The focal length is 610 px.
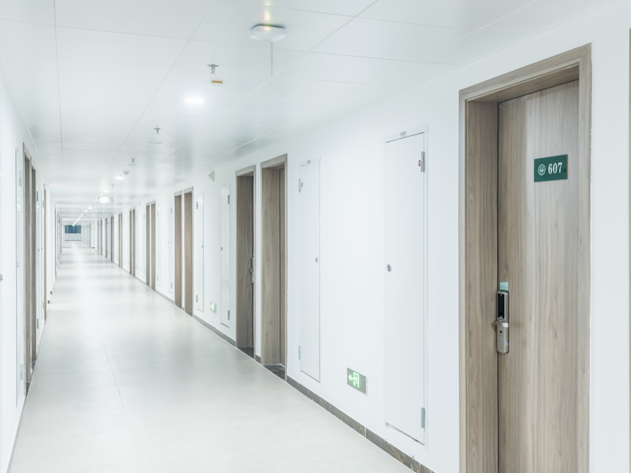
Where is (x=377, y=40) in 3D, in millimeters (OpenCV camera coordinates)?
(321, -1011, 3156)

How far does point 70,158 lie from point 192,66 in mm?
5591

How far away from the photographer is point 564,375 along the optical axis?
3.18 m

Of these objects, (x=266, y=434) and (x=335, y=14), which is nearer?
(x=335, y=14)

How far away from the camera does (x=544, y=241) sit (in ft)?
10.9

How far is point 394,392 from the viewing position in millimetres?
4433

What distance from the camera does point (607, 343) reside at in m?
2.68

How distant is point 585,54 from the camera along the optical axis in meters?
2.78

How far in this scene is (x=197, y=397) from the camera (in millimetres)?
5833

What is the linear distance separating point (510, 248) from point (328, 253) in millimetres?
2238

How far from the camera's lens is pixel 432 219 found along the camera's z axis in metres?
3.98

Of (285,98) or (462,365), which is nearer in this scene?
(462,365)

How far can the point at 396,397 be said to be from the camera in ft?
14.5

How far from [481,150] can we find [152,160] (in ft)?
19.0

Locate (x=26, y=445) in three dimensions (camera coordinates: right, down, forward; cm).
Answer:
(-211, 153, 447)

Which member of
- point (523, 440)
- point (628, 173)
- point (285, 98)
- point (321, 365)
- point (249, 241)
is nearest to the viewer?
point (628, 173)

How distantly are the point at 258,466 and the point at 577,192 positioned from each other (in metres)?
2.69

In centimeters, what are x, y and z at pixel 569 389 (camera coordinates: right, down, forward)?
(130, 78, 315)

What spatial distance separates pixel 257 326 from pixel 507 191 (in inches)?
180

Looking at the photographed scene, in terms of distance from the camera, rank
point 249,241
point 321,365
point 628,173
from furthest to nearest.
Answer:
point 249,241
point 321,365
point 628,173

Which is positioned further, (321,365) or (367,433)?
(321,365)

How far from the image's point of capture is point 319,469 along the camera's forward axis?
163 inches

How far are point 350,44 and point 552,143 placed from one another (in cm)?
119
